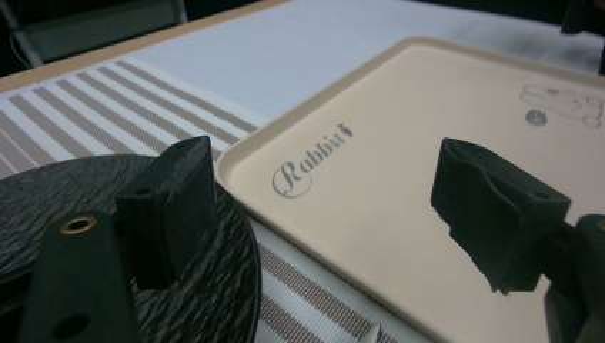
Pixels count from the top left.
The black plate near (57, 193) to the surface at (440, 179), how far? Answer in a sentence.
As the crow flies, the black plate near (57, 193) to the surface at (440, 179) is 22.8cm.
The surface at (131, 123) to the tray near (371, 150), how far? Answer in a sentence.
As the crow flies, the surface at (131, 123) to the tray near (371, 150) is 22.1cm.
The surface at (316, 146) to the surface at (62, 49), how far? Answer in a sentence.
As the crow flies, the surface at (316, 146) to the surface at (62, 49) is 174.0cm.
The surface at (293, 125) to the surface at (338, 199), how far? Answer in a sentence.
As the crow flies, the surface at (293, 125) to the surface at (338, 199) is 9.6cm.
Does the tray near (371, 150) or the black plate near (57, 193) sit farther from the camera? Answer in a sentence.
Of the tray near (371, 150) and the black plate near (57, 193), the more distant from the viewpoint is the tray.
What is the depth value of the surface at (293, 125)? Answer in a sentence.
The distance between the lens and the surface at (293, 125) is 28.3cm.
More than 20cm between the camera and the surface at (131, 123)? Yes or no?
yes
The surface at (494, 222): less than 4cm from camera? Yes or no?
no
